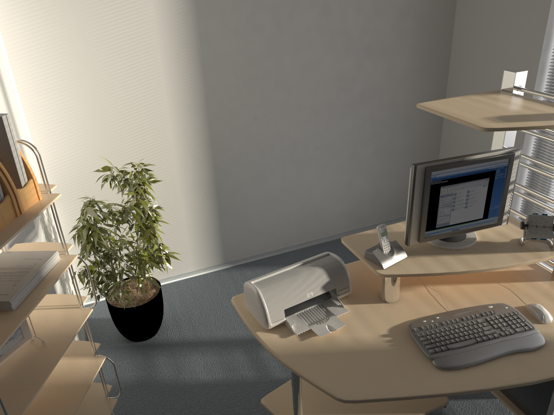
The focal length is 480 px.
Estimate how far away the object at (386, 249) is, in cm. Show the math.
Opposite edges: (377, 226), (402, 259)
Actual span: about 17.8 cm
Span in the image = sqrt((402 - 377)^2 + (259 - 226)^2) = 41 px
Depth = focal length * actual span / span in the image = 480 * 17.8 / 41 = 208.4 cm
